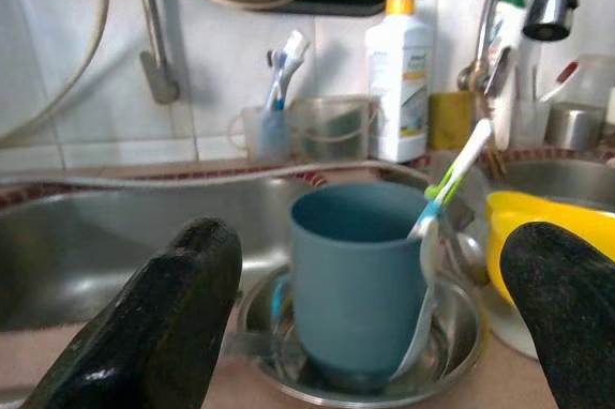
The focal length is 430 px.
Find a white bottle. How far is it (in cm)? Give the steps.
Pixel: (399, 43)
Endpoints: (369, 78), (429, 78)
Span in the image = 429 − 369 = 60 px
Real span ≈ 8.6 cm
Distance from the camera = focal length × real span ÷ span in the image = 430 × 8.6 ÷ 60 = 61.6 cm
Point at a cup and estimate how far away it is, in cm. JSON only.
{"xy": [358, 287], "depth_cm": 20.0}
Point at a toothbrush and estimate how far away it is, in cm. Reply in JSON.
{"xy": [444, 191], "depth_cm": 20.3}
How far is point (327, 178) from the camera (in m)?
0.57
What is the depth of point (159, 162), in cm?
65.0
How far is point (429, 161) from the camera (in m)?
0.67
